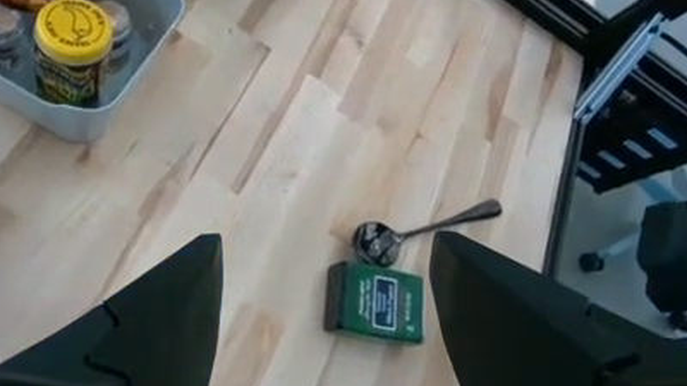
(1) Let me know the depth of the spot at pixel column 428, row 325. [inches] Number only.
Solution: 21.0
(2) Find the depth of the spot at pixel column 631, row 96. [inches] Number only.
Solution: 31.8
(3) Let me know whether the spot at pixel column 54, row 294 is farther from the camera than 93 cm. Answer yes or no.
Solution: No.
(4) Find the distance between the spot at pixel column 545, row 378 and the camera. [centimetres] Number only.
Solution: 7.4
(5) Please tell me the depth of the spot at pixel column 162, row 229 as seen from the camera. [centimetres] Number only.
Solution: 44.5
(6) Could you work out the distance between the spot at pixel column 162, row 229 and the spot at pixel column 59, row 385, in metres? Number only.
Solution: 0.422
